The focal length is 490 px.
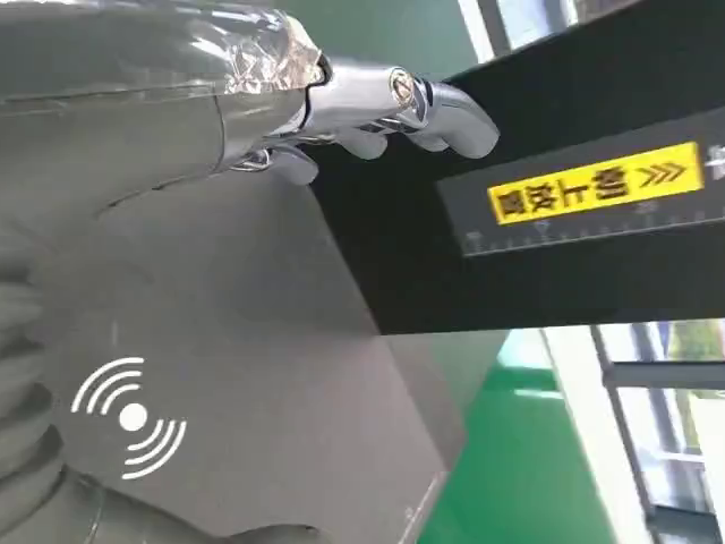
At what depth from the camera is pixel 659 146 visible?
0.21 metres

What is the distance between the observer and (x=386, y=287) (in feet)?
1.15

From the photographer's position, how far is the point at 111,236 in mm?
240

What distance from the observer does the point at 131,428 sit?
0.773 ft

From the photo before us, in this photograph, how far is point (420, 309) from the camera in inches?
13.50

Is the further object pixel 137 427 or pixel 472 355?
pixel 472 355

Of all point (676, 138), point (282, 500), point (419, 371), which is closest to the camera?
point (676, 138)

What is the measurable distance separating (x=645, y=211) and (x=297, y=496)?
25.7cm

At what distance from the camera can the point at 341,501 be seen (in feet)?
1.09

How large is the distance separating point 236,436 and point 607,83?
26.3 cm

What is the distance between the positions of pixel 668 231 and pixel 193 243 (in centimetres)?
24.6

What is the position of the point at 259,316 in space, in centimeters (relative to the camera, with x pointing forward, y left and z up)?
(30.0, 6.3, -2.8)

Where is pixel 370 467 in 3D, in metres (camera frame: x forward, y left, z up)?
(0.357, -0.006, -0.145)

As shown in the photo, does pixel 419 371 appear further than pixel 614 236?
Yes

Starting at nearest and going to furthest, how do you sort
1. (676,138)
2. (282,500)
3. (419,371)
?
(676,138)
(282,500)
(419,371)

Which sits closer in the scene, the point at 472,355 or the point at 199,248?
the point at 199,248

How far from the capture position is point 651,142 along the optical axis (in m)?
0.21

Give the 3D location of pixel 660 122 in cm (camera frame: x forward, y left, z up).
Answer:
(20.8, -13.2, 6.6)

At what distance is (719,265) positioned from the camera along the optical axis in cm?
22.4

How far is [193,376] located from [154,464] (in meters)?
0.05

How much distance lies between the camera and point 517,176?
256mm

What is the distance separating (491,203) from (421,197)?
44mm

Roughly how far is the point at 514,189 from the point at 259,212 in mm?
156
